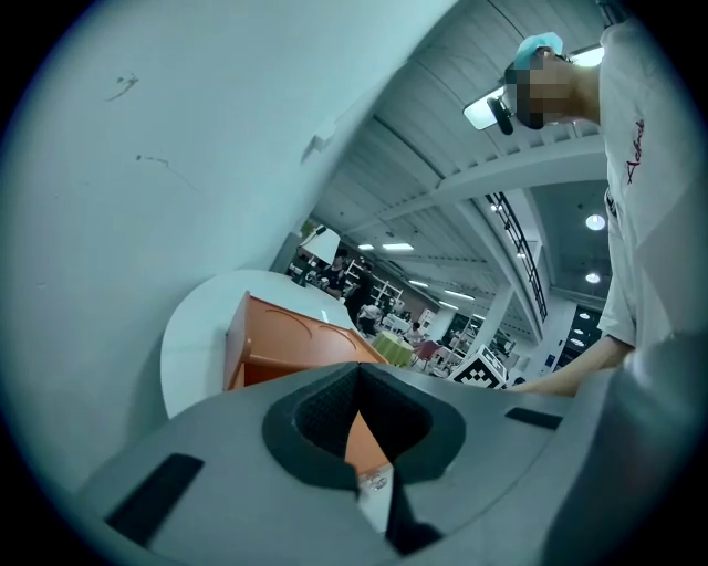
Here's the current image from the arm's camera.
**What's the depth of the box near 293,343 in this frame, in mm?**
205 millimeters or so.

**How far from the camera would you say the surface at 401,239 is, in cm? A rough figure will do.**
Maybe 401 centimeters.

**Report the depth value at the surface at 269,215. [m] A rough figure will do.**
It's roughly 0.59 meters from the lens.

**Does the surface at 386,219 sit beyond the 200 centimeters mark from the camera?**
yes

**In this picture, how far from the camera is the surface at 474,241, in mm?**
2243 millimeters from the camera.

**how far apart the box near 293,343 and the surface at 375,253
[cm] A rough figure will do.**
Close to 445 centimeters.

